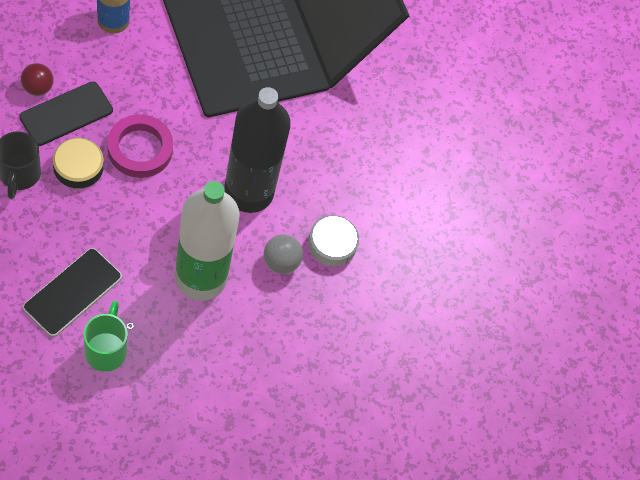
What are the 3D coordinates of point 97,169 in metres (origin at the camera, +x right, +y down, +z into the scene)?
(-0.377, -0.119, 2.246)

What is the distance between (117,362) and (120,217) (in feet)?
0.895

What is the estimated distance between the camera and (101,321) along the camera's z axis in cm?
210.4

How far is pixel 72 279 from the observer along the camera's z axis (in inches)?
85.86

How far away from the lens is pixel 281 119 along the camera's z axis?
6.806 feet

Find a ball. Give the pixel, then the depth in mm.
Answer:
[37,79], 2285 mm

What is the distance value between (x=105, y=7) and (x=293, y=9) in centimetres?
35.6

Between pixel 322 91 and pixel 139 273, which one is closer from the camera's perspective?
pixel 139 273

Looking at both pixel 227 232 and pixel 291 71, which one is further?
pixel 291 71

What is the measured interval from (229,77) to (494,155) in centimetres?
50.1

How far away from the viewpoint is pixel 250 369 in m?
2.166

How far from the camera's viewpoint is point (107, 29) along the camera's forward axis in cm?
240.1

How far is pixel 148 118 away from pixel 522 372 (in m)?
0.779

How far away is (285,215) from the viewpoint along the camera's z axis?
2.298 m

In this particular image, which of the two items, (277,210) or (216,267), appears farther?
(277,210)

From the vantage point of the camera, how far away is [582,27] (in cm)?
256.8

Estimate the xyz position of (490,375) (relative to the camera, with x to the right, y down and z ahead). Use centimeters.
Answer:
(28.6, 22.7, 222.2)

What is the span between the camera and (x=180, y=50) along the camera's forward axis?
2.414 m
